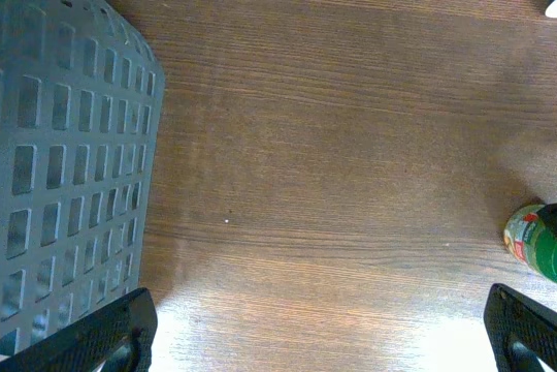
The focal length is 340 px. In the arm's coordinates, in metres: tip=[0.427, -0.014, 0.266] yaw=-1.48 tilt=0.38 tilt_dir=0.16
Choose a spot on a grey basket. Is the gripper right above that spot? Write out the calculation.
Grey basket: at (77, 72)
Going straight down, the gripper lands at: (328, 198)
Offset right in the image ≈ -0.163 m
Offset up in the image ≈ 0.095 m
Image right, in the arm's axes = (cos(yaw), sin(yaw)) = (cos(-1.48), sin(-1.48)) = (0.091, -0.996)
Image up, in the arm's axes = (-sin(yaw), cos(yaw)) = (0.996, 0.091)
Move = offset right × image right + offset up × image up = -0.163 × (0.091, -0.996) + 0.095 × (0.996, 0.091) = (0.080, 0.171) m
Target = tip + move = (0.427, -0.014) + (0.080, 0.171) = (0.507, 0.157) m
Length of the move = √(0.080² + 0.171²) = 0.189 m
Lined up (within 0.02 m)? 0.189 ≥ 0.02, so no
